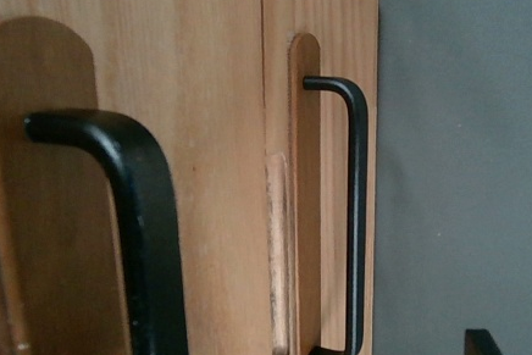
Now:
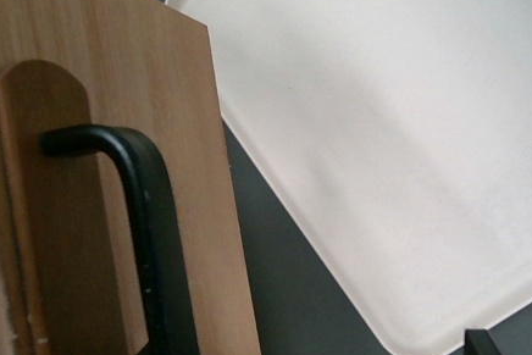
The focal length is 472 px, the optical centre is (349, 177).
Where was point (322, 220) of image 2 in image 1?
out of view
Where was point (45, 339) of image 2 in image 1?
moved
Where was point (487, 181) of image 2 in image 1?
out of view
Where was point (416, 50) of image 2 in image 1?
out of view
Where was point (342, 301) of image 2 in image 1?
out of view
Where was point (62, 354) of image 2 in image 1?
moved
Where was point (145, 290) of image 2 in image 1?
on the gripper
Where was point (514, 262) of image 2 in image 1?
out of view
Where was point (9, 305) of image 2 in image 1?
moved
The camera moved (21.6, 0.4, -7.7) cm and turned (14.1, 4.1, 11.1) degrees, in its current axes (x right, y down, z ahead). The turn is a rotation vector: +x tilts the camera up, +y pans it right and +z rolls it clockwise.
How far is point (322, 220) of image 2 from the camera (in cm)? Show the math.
Match in image 1: out of view, so can't triangulate
Depth by eye ≈ 39.4 cm
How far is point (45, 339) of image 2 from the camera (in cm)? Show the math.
Match in image 1: it moved, so can't triangulate
Depth by eye ≈ 12.4 cm
